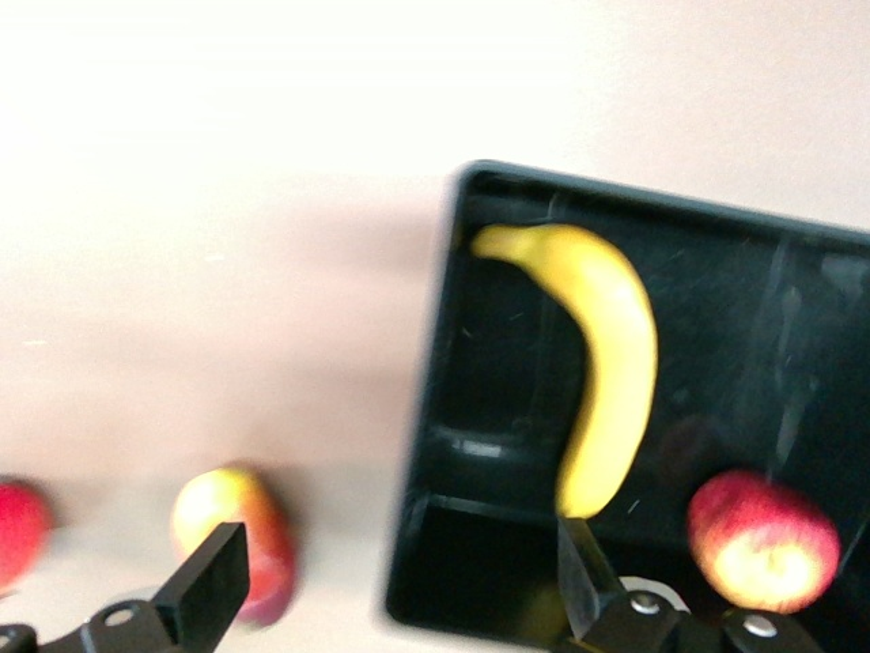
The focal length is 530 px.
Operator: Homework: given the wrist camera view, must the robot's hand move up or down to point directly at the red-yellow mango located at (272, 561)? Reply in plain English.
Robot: Shift down.
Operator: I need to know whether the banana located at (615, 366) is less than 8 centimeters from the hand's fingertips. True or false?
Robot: false
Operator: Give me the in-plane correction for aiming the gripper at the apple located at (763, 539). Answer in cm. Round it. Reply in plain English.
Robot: Move 20 centimeters to the right and 7 centimeters down.
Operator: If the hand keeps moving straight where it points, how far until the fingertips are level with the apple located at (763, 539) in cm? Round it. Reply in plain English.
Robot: Approx. 13 centimeters.
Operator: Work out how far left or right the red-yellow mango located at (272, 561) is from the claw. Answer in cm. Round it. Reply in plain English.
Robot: For the red-yellow mango located at (272, 561): 10 centimeters to the left.
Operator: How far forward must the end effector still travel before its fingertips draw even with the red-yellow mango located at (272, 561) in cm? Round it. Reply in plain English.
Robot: Looks like 18 centimeters.
